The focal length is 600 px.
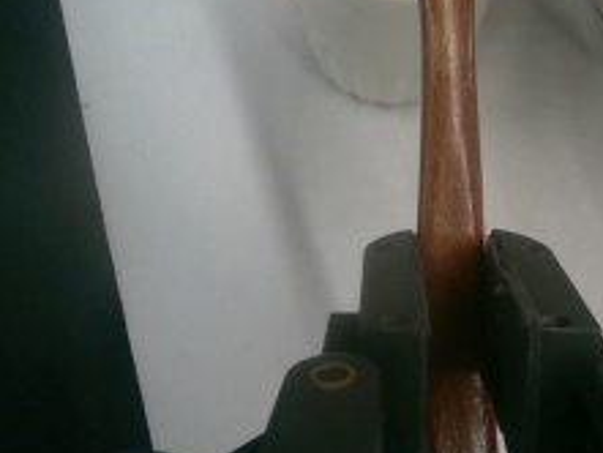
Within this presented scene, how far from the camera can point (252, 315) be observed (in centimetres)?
21.0

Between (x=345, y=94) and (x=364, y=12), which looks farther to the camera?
(x=345, y=94)

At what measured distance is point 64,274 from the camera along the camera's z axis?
0.24 m

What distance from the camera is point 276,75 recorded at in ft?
0.76

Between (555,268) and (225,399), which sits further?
(225,399)

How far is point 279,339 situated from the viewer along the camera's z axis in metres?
0.21

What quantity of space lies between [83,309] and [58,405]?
1.53 inches

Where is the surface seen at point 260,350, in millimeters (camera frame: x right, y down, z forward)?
(-13, 43, 207)

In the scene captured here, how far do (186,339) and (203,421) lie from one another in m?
0.03

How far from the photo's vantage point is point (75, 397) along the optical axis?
235 millimetres

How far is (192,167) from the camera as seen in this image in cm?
22.6

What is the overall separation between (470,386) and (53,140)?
217 millimetres

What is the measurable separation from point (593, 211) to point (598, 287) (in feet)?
0.09

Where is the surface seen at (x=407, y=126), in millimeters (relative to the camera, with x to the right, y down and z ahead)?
(40, -37, 218)

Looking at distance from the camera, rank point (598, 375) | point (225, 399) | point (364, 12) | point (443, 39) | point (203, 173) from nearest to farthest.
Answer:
1. point (598, 375)
2. point (443, 39)
3. point (364, 12)
4. point (225, 399)
5. point (203, 173)

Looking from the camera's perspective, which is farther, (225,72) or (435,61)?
(225,72)

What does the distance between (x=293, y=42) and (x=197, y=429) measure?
0.14 m

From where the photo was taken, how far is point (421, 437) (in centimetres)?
7.3

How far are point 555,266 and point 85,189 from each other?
198mm

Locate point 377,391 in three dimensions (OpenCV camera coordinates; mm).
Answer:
(9, 19, 66)

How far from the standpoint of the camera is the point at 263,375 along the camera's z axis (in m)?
0.20

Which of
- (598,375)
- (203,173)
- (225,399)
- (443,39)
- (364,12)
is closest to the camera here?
(598,375)

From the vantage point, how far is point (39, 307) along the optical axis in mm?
253
